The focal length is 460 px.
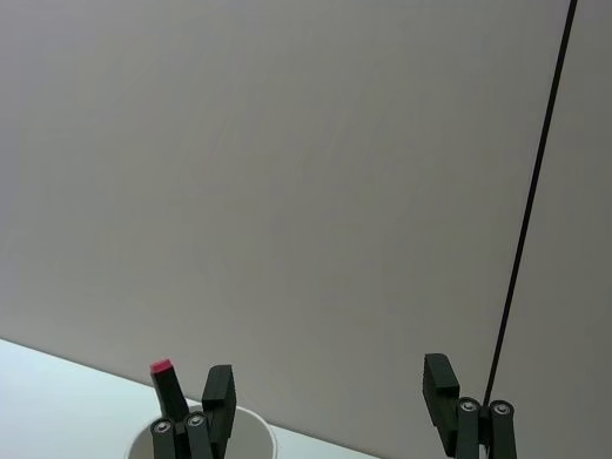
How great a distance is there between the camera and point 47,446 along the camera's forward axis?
0.42m

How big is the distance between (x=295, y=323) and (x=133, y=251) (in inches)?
7.37

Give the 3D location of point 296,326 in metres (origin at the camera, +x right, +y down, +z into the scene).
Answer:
(-0.009, 0.091, 0.428)

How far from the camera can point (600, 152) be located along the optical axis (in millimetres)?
307

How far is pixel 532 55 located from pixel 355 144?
13.8 cm

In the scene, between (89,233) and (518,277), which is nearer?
(518,277)

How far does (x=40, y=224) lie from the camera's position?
1.703 feet

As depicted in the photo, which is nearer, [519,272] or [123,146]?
[519,272]

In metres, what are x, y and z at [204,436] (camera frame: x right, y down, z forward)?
(-0.030, 0.062, 0.137)

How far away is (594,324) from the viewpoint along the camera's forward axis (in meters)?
0.33

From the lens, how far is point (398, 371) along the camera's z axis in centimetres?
39.9

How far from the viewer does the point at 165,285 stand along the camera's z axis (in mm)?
475

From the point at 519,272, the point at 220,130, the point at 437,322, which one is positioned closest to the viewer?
the point at 519,272

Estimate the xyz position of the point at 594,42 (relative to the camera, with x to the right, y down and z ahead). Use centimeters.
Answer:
(18.7, -12.1, 29.5)

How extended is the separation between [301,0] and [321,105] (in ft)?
0.26

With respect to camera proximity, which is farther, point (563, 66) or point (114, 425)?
point (114, 425)

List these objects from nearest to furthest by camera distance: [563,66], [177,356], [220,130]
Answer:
[563,66] → [220,130] → [177,356]

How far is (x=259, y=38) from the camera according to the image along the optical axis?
37.9cm

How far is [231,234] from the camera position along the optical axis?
43.1 centimetres

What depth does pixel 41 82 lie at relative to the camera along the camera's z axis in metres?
0.47

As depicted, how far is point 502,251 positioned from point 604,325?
90 mm

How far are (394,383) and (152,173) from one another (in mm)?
298
